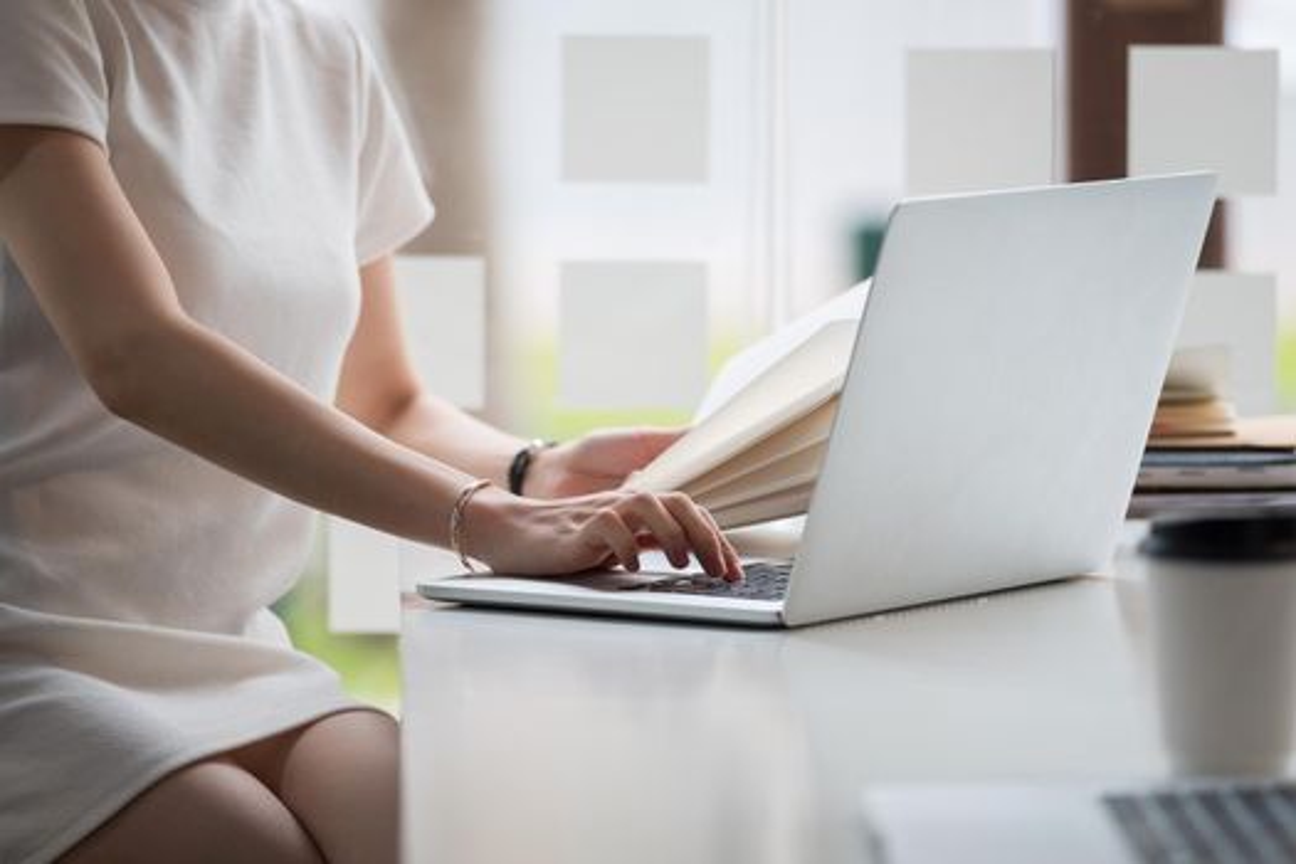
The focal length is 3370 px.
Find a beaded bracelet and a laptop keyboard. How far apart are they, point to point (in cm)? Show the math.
Beaded bracelet: at (460, 522), depth ≈ 177.8 cm
Laptop keyboard: at (744, 591), depth ≈ 170.4 cm
Offset across the image ≈ 15.1 cm
Depth offset = 177.8 - 170.4 = 7.4 cm
Total distance = sqrt(offset across the image^2 + depth offset^2) = sqrt(15.1^2 + 7.4^2) = 16.8 cm
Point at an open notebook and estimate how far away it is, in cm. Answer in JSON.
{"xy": [766, 420], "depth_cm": 178.8}
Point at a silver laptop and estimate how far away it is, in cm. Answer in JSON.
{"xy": [961, 411], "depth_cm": 163.7}
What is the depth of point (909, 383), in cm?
159.5
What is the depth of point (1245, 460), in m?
2.153
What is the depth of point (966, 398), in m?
1.634
